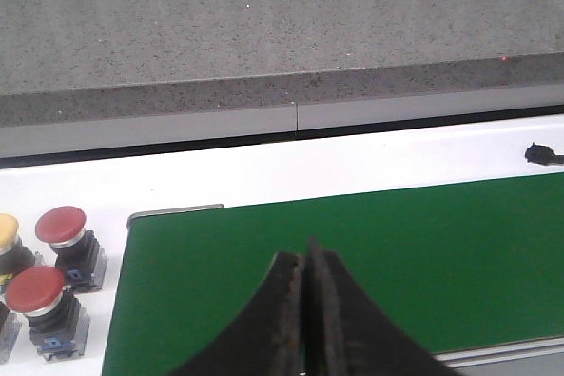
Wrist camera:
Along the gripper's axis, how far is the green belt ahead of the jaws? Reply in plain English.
Close to 21.9 centimetres.
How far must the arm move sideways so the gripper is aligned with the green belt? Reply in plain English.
That's 10.6 centimetres right.
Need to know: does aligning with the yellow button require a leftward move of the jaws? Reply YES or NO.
YES
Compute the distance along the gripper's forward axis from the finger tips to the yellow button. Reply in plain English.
24.2 centimetres in the pointing direction.
